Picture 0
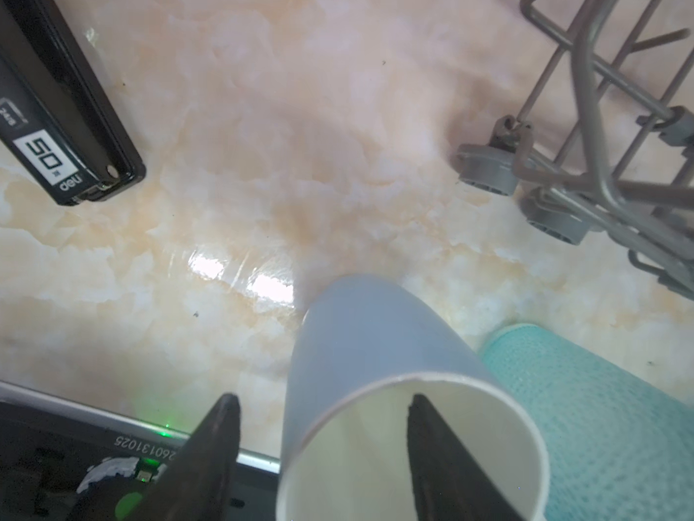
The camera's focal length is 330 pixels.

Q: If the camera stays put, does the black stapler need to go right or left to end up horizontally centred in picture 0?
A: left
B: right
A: B
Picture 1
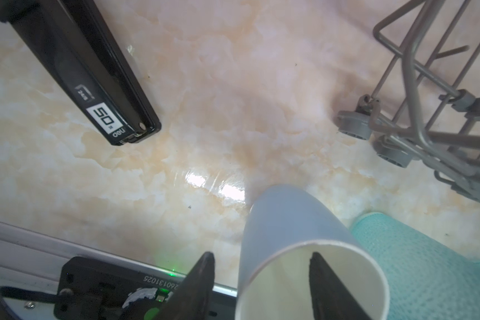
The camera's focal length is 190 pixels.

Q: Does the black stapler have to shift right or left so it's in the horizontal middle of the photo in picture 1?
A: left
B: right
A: B
